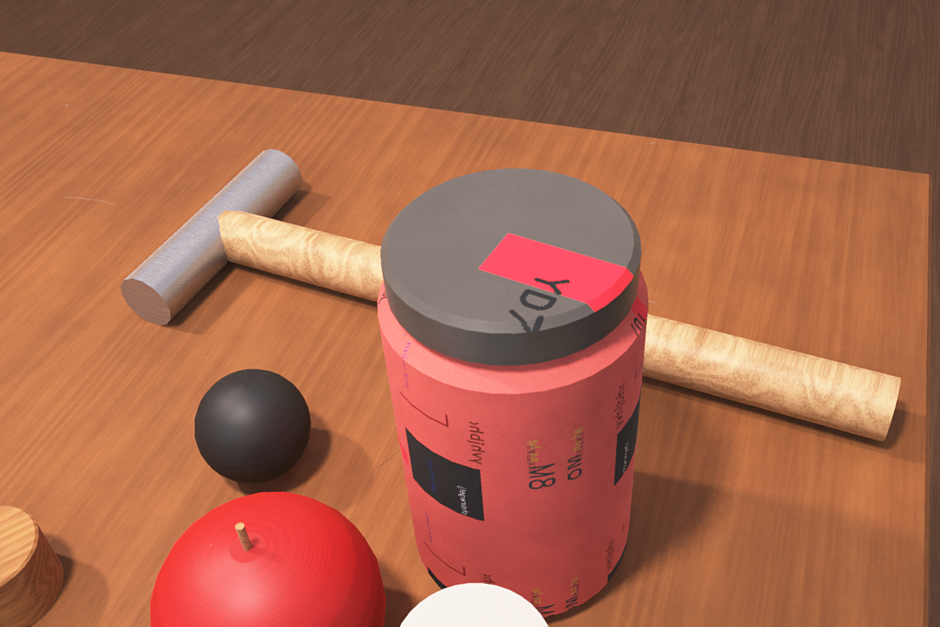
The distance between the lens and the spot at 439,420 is 25.7 cm.
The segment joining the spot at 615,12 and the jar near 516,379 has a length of 240.2 cm.
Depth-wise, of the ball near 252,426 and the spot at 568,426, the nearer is the spot at 568,426.
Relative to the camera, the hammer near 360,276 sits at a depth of 42.6 cm.
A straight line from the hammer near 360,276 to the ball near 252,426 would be 10.6 cm long.
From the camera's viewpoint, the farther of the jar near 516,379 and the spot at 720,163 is the spot at 720,163.
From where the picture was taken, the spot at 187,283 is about 43.5 cm away.
